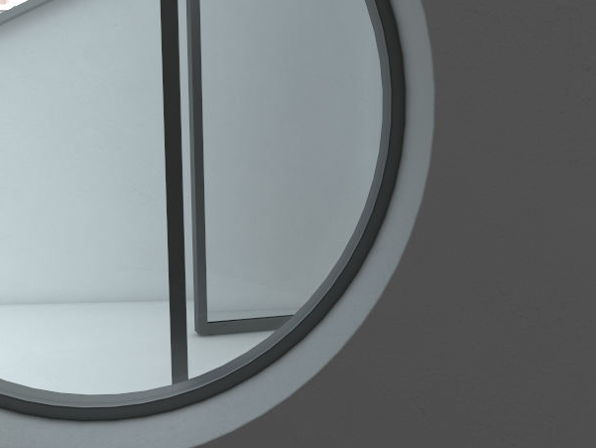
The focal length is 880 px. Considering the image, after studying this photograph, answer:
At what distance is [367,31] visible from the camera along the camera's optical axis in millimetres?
48089

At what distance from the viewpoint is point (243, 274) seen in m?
48.7

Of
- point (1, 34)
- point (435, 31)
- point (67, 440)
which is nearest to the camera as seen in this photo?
point (435, 31)

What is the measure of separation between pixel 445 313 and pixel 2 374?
63.7ft

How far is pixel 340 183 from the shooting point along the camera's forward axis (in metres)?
48.9

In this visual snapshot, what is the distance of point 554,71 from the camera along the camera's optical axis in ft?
5.95

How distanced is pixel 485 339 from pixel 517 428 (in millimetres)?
209

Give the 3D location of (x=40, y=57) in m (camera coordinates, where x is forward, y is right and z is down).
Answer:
(21.23, -6.30, -4.08)

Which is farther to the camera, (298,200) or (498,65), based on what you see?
(298,200)

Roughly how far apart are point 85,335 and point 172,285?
9.48 ft

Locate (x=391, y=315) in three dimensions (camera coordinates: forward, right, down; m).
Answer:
(1.84, 0.19, 0.19)

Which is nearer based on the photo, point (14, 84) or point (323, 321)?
point (323, 321)

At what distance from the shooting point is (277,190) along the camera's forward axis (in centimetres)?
4892

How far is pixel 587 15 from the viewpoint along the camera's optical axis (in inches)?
71.2

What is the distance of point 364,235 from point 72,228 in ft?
66.9

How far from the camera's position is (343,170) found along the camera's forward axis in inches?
1926

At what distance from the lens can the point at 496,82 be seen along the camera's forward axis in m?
1.80

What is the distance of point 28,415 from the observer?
2.04 meters

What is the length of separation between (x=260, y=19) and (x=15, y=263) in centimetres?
2966

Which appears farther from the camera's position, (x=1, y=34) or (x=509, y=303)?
(x=1, y=34)

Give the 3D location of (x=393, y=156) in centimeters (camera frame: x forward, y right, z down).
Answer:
(206, 22, -15)

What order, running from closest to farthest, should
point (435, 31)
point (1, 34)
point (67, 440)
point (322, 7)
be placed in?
1. point (435, 31)
2. point (67, 440)
3. point (1, 34)
4. point (322, 7)

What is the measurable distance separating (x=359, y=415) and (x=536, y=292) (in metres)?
0.45
